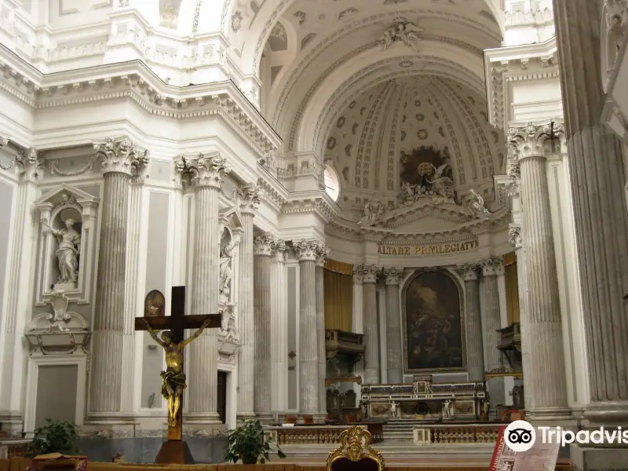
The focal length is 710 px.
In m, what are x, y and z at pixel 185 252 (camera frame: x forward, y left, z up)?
(18.07, 3.27, -0.43)

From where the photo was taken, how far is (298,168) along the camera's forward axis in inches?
1065

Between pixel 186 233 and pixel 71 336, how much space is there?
373 cm

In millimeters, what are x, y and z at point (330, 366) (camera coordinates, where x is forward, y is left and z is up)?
(29571, -675, -5504)

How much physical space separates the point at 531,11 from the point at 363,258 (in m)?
16.0

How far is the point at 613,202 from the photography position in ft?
21.1

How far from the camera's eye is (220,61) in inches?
741

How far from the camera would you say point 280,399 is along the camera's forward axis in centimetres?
2465

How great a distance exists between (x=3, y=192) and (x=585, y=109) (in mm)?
14202

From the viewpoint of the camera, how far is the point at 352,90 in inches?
1111

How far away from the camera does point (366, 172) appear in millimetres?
32897

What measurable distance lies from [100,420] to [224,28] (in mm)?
10752

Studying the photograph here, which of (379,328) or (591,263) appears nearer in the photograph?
(591,263)

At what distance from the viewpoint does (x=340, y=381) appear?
27.8 m

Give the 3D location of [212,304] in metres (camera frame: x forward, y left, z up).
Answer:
(17.74, 2.54, -1.72)

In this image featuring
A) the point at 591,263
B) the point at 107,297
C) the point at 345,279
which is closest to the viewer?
the point at 591,263

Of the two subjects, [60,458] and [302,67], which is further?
[302,67]

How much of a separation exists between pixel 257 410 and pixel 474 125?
16232mm

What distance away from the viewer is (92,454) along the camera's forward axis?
50.3 feet

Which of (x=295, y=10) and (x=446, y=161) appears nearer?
(x=295, y=10)

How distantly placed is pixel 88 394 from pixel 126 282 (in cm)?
268

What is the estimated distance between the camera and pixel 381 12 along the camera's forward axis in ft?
83.3

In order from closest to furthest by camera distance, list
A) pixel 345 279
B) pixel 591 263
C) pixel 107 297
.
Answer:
pixel 591 263 → pixel 107 297 → pixel 345 279
